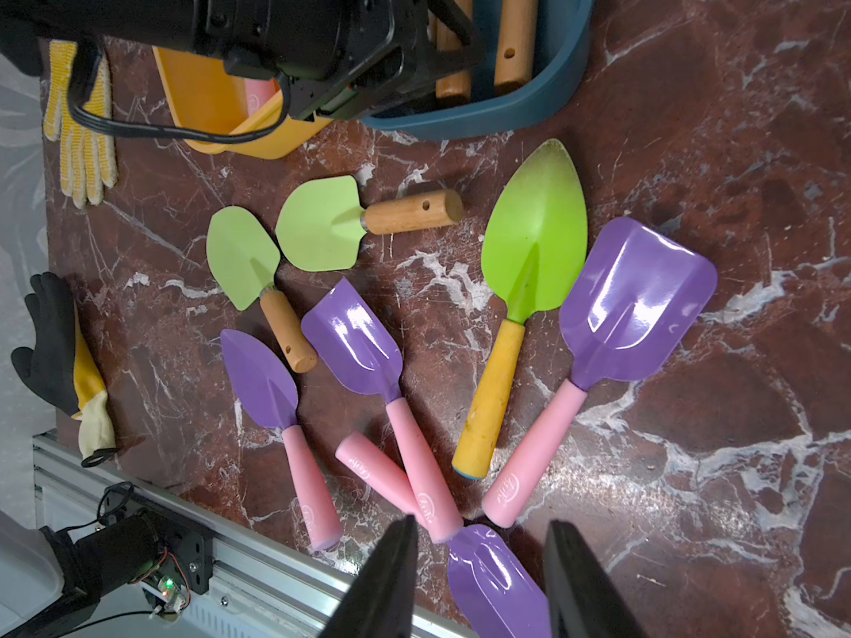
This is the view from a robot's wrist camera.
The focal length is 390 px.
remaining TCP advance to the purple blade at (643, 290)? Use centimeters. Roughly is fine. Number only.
15
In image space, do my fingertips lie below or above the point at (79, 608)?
above
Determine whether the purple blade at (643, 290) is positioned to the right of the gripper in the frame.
yes
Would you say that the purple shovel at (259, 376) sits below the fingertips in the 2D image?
no
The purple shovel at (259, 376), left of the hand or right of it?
left
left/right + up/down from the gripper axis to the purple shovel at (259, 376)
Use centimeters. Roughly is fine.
left 21; down 13
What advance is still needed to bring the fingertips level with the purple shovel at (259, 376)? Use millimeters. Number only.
247
